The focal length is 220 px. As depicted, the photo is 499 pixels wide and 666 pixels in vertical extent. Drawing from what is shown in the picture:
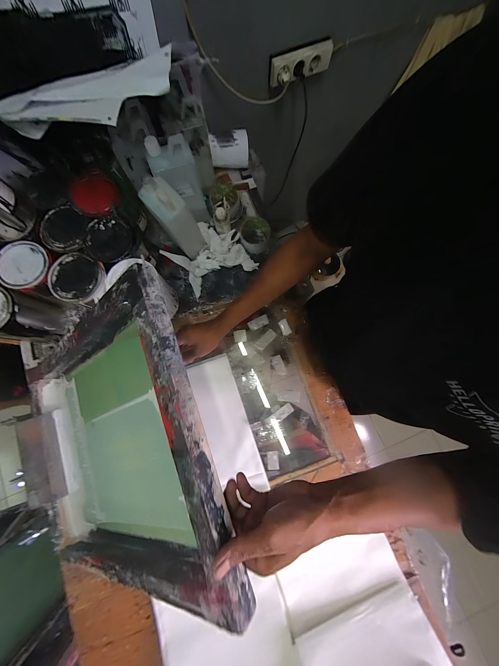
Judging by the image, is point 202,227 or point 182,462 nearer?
point 182,462

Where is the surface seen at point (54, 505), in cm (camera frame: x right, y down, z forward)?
(-40.8, 36.1, 46.1)

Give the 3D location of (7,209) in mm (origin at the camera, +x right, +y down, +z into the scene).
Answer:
(-463, -236, 421)

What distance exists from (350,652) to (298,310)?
67.5 cm

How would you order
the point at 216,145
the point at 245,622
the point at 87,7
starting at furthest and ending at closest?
1. the point at 216,145
2. the point at 87,7
3. the point at 245,622

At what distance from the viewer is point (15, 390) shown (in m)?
0.706

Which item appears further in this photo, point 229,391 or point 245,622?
point 229,391

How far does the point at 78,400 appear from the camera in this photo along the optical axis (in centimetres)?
45.4

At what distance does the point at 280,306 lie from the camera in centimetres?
61.2

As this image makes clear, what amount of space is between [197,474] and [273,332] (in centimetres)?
41.0

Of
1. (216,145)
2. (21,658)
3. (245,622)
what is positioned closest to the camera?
(245,622)

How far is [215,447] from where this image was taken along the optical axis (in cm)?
53.8

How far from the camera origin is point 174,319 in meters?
0.596

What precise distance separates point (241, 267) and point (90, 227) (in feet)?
1.164

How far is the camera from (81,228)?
472 mm

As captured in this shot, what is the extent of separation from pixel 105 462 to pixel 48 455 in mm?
187

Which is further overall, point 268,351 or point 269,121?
point 269,121

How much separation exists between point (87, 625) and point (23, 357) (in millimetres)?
616

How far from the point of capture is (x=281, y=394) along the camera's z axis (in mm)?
571

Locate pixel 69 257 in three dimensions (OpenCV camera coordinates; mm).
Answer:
(-372, -156, 456)

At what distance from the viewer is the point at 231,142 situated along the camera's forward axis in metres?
0.599

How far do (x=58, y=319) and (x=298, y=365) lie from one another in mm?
634

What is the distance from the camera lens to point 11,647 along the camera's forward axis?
79.0cm
